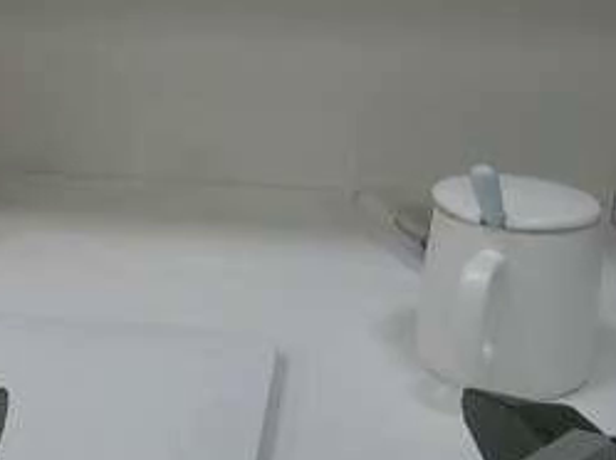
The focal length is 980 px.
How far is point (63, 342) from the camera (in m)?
0.524
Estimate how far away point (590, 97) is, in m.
0.765
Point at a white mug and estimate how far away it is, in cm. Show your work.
Pixel: (510, 293)
Opposite edges: (425, 274), (597, 297)
Size in the image = √((597 − 425)² + (297 − 274)²) = 174 px
Actual size ≈ 8.4 cm
Depth = focal length × actual size ÷ size in the image = 980 × 8.4 ÷ 174 = 47.3 cm
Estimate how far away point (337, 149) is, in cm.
81.3
